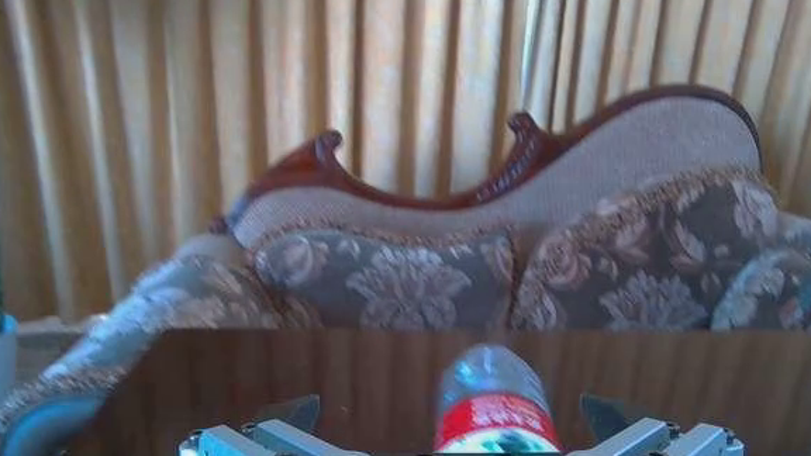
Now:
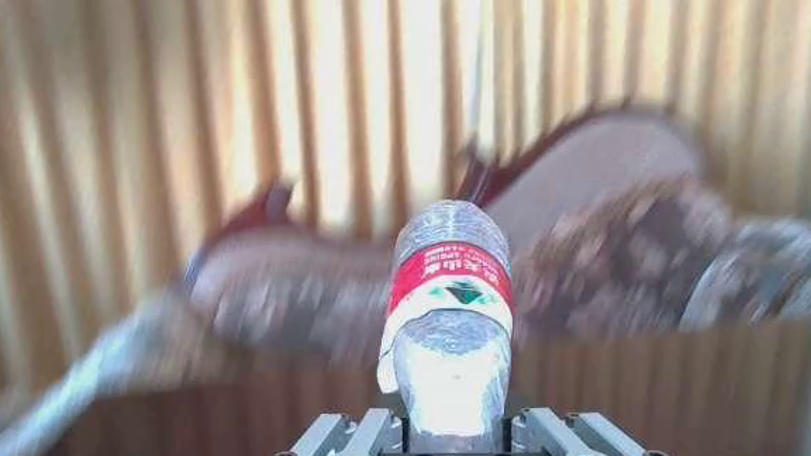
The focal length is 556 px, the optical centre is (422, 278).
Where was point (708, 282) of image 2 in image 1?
[749, 277]
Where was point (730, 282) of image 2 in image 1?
[770, 280]
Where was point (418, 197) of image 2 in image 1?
[464, 156]
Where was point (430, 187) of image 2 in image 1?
[476, 150]
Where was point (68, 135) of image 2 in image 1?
[125, 64]
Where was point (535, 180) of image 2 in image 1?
[585, 155]
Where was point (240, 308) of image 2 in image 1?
[282, 252]
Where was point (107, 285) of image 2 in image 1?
[152, 215]
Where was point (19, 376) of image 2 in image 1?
[64, 293]
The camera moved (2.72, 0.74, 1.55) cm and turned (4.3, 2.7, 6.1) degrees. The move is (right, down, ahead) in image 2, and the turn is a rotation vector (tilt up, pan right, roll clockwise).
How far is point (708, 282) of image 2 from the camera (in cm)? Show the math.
Match in image 1: (749, 277)
Lens distortion: small
Without the rotation = (749, 277) rotated by (-4.3, -2.7, -6.1) degrees = (715, 286)
Shift in x = 715 − 708 = 7 px, too small to triangulate
Estimated depth ≈ 143.7 cm
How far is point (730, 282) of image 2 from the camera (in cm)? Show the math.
Match in image 1: (770, 280)
Lens distortion: small
Without the rotation = (770, 280) rotated by (-4.3, -2.7, -6.1) degrees = (735, 286)
Shift in x = 735 − 730 = 5 px, too small to triangulate
Estimated depth ≈ 133.0 cm
